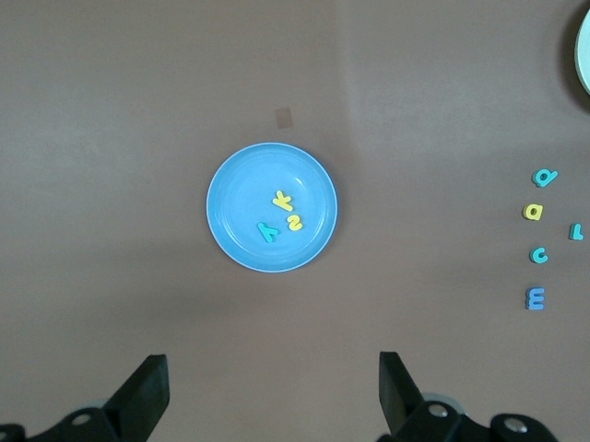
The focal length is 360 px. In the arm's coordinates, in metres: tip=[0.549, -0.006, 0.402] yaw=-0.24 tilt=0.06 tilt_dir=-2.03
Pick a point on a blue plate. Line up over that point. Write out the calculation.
Blue plate: at (267, 237)
Where the gripper would land: (294, 227)
Error right in the image ≈ -0.043 m
Error up in the image ≈ -0.016 m
Image right, in the arm's axes = (cos(yaw), sin(yaw)) = (cos(-0.24), sin(-0.24)) = (0.971, -0.238)
Image up, in the arm's axes = (-sin(yaw), cos(yaw)) = (0.238, 0.971)
Move = error right × image right + error up × image up = -0.043 × (0.971, -0.238) + (-0.016) × (0.238, 0.971) = (-0.046, -0.005) m
New position = tip + move = (0.549, -0.006) + (-0.046, -0.005) = (0.503, -0.011) m
Distance to move = √((-0.046)² + (-0.005)²) = 0.046 m
Already lined up (within 0.02 m)? 0.046 ≥ 0.02, so no
